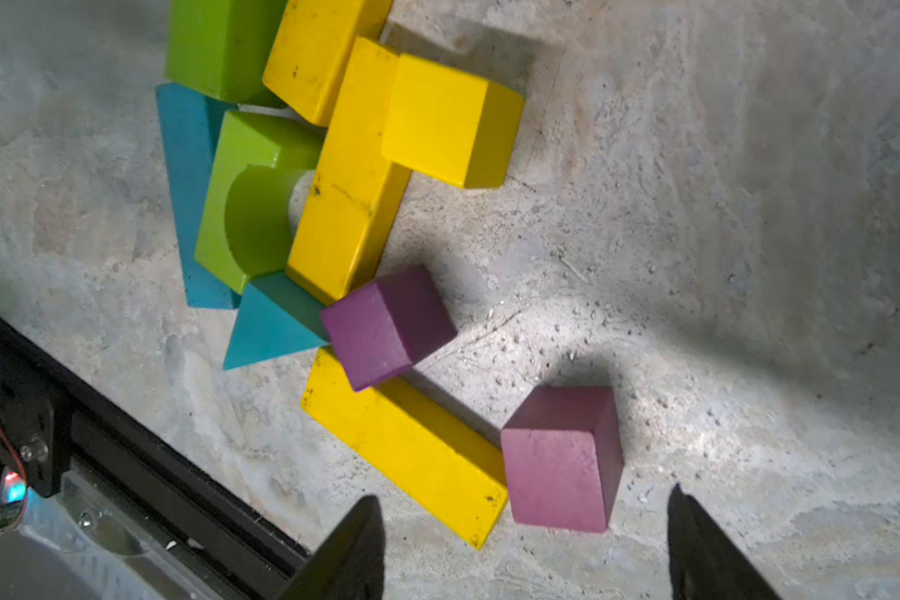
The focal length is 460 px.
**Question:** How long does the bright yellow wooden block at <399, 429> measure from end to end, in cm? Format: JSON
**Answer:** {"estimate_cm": 8.8}

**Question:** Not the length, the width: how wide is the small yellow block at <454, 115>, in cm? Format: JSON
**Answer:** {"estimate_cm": 4.0}

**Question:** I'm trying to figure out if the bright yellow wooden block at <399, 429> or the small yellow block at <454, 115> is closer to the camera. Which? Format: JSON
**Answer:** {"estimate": "small yellow block"}

